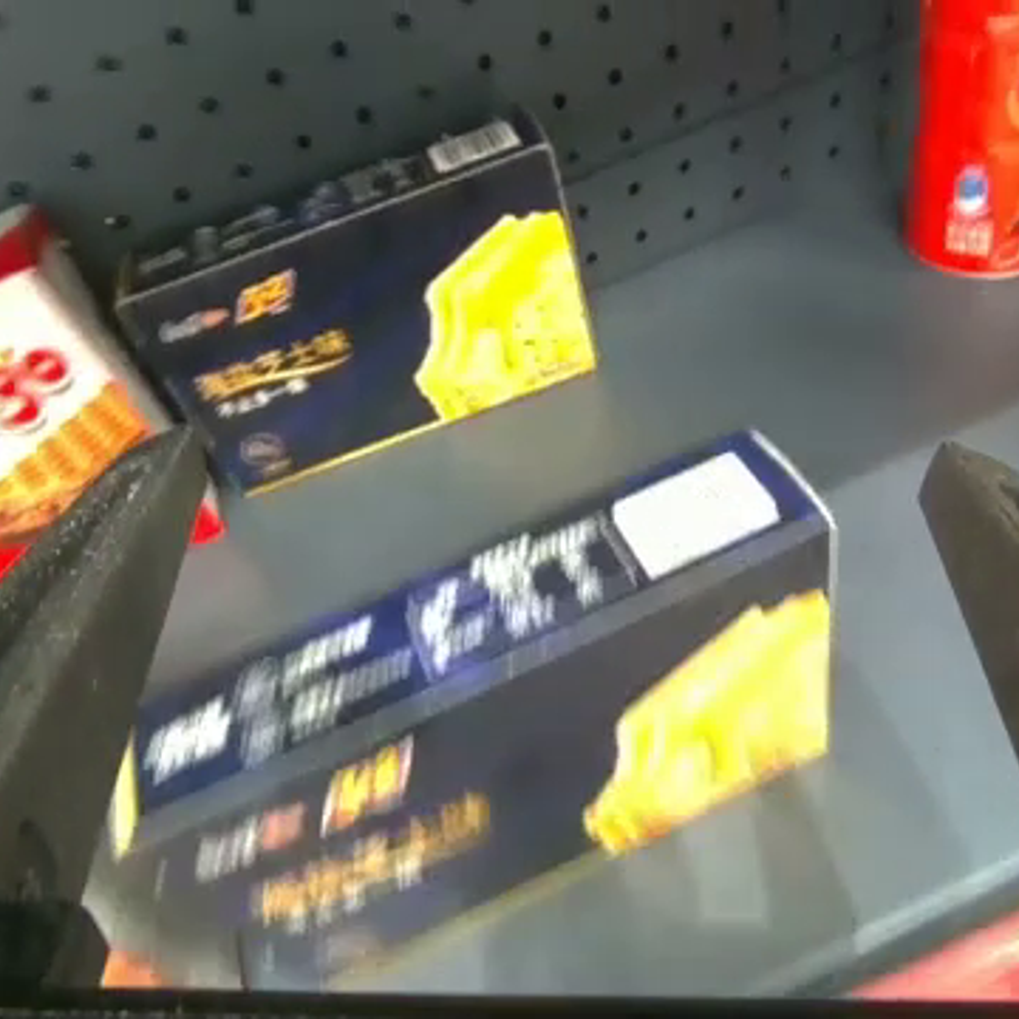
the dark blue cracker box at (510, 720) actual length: 17.0 centimetres
